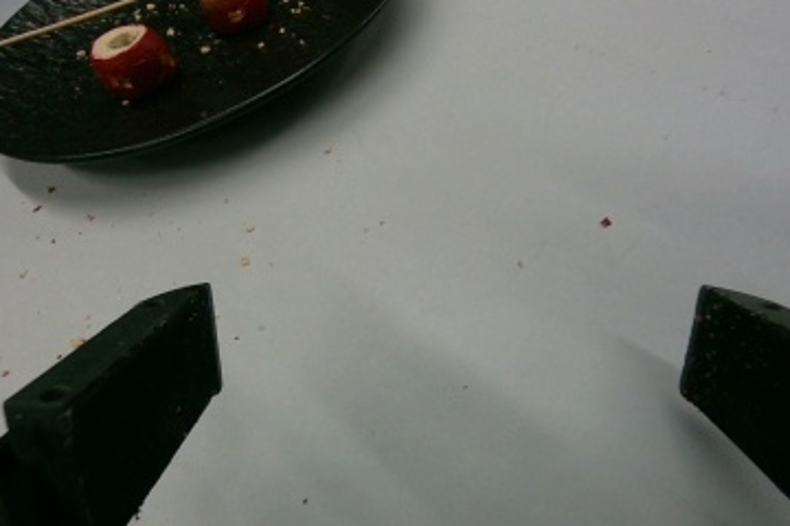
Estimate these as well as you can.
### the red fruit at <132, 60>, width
It's about 2.9 cm across.

